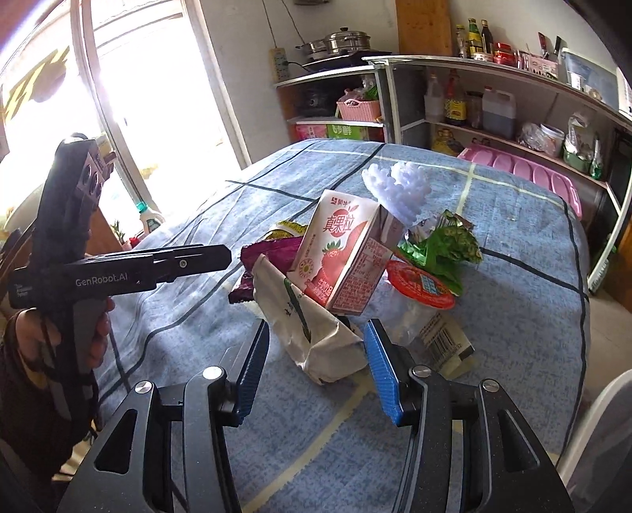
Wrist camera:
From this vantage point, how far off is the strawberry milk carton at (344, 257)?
That's 13 centimeters.

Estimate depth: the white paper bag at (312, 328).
The white paper bag at (312, 328) sits about 13 centimeters away.

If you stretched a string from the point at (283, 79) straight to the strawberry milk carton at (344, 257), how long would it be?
They're about 147 centimeters apart.

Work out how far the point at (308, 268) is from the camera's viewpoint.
The camera is 15 centimeters from the point at (308, 268).

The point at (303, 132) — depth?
130 centimeters from the camera.

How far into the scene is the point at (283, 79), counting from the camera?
I'd say 111 centimeters.

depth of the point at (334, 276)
Depth: 13 centimeters.

